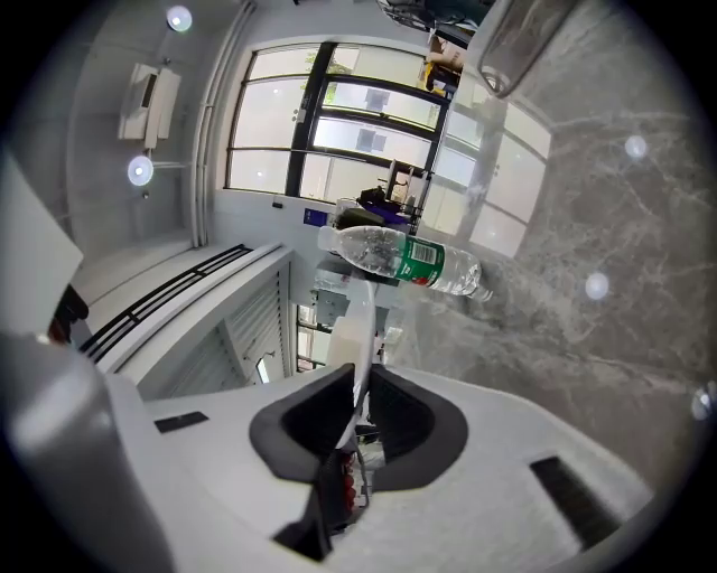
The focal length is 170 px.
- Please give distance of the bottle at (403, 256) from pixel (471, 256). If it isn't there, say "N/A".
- About 4.2 in.
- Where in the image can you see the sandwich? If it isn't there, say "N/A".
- N/A
